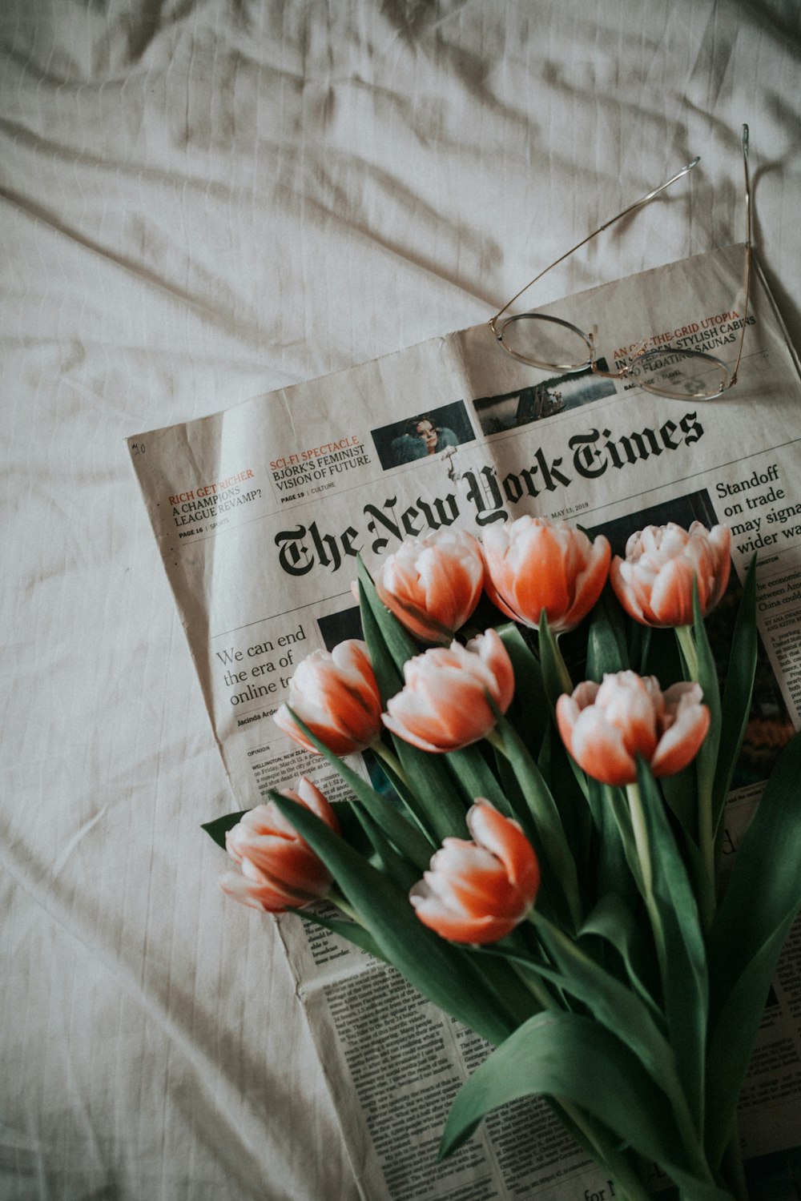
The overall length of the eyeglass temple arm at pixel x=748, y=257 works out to 140 mm.
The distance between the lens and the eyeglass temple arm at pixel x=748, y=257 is 525 mm.
